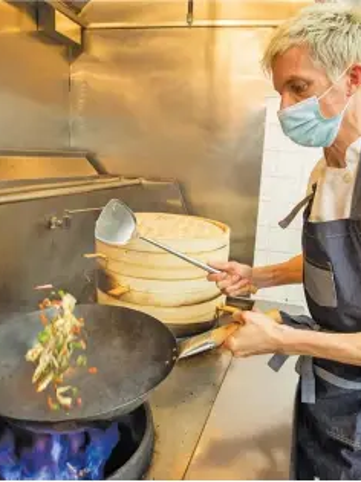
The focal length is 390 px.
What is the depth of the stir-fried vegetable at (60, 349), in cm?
93.3
